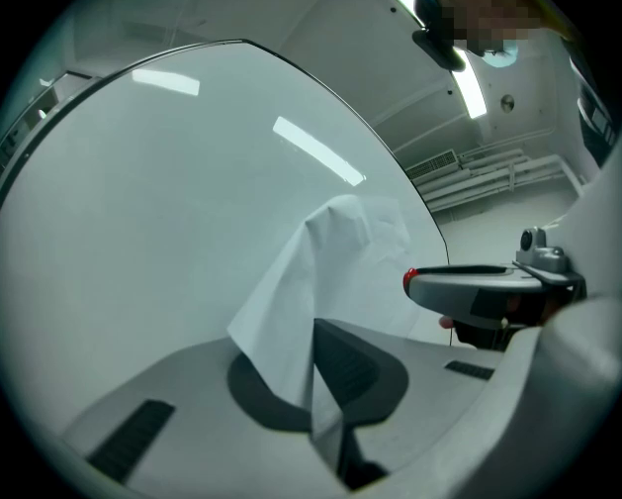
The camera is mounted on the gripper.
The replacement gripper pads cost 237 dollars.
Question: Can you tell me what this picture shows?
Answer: It's a fisheye view from my wrist or gripper camera, with a crumpled white sheet between dark gripper fingers, a large glossy white panel behind it, and a room with ceiling lights and pipes.

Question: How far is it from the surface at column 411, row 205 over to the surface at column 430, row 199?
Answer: approx. 1.919 m

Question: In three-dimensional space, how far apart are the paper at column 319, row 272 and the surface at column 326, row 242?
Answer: approx. 0.029 m

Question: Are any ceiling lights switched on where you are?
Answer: Yes, a bright ceiling light is on near the top right.

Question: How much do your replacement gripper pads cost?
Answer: They cost 237 dollars.

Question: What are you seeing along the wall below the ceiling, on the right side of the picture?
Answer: Those are white pipes.

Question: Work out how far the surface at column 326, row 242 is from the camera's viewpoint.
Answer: approx. 0.137 m

